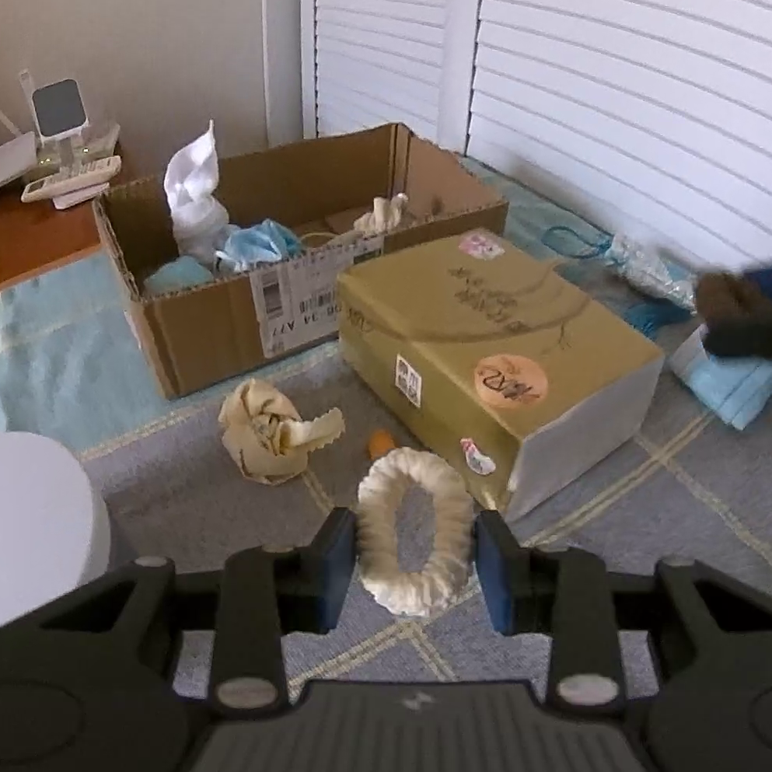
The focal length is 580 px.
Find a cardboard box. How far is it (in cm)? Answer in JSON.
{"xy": [516, 376], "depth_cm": 22.7}
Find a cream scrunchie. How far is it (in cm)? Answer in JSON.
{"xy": [408, 594], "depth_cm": 13.8}
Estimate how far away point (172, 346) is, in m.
0.267
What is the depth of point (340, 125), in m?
0.864
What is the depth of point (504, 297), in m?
0.265
